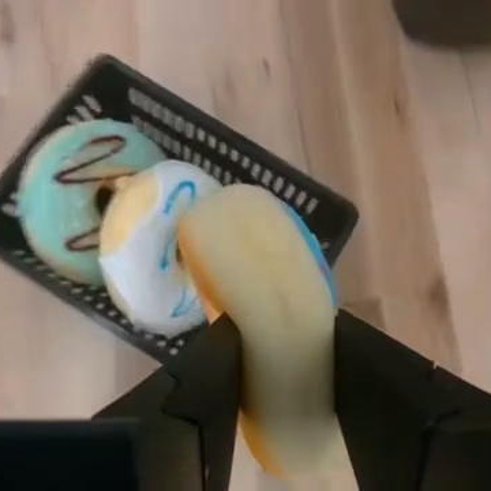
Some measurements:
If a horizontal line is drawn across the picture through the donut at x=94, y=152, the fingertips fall below it.
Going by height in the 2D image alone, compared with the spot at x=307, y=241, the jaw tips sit lower.
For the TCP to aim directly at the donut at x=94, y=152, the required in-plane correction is 3.3 inches to the left and 1.1 inches up.
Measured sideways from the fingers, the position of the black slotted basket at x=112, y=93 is 3.1 inches to the left.
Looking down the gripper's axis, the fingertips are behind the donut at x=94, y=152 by 4.6 inches.
